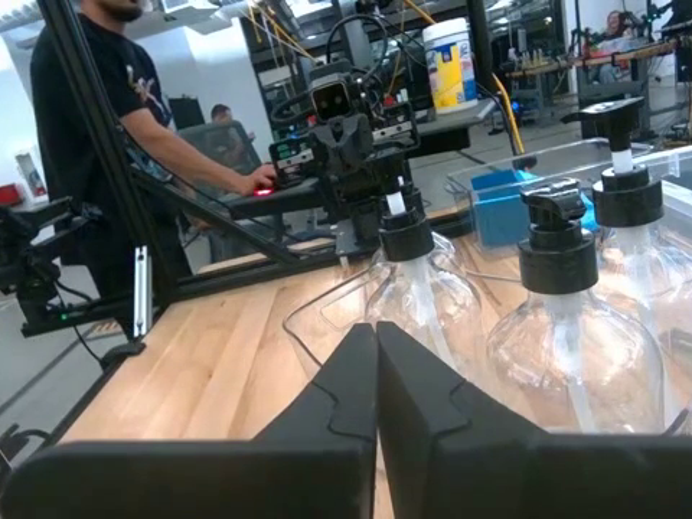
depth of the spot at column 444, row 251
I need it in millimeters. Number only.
278
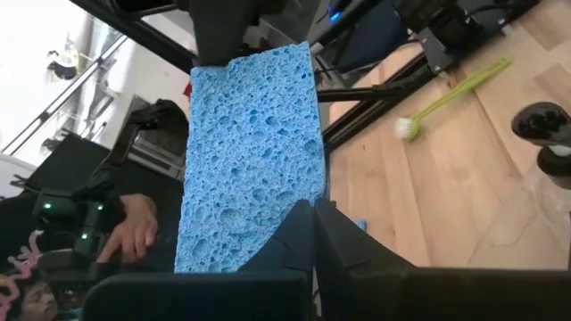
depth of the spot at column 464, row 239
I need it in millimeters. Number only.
369
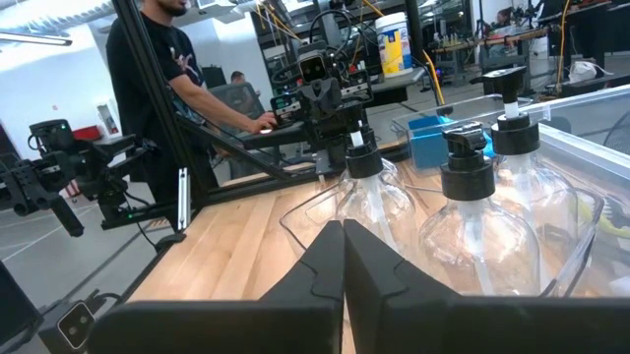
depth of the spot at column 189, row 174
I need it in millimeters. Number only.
767
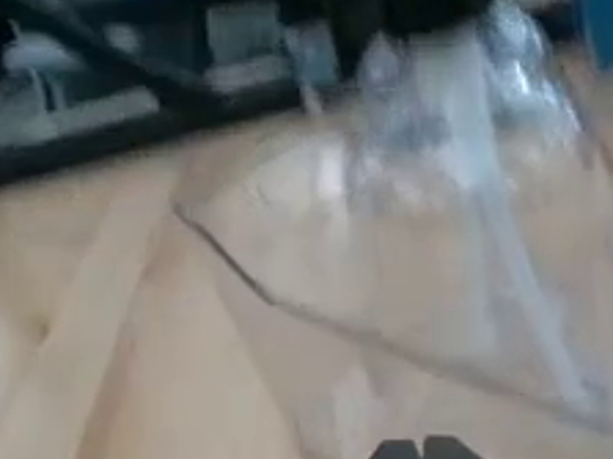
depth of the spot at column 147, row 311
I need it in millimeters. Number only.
491
